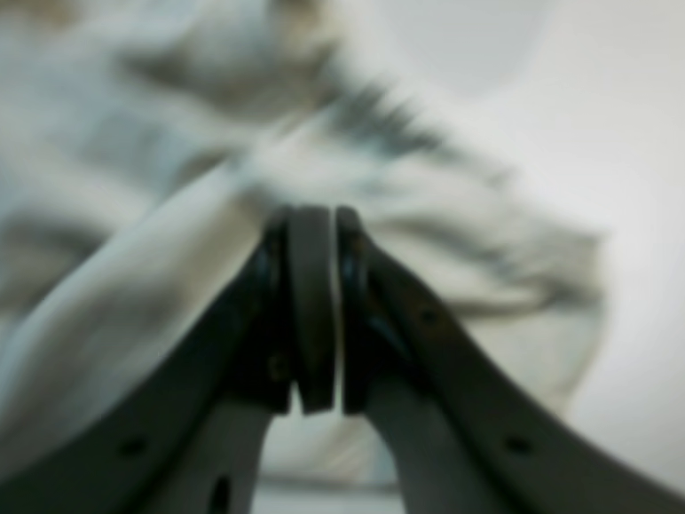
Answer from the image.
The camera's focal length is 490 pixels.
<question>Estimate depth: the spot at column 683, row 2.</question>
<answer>27.1 cm</answer>
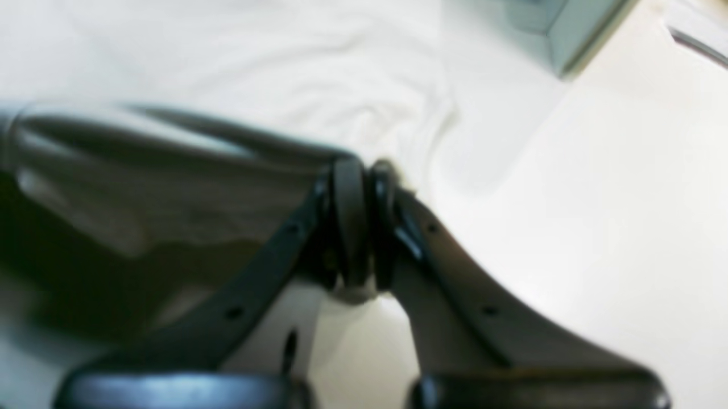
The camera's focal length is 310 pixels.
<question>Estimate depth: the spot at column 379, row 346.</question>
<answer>23.6 cm</answer>
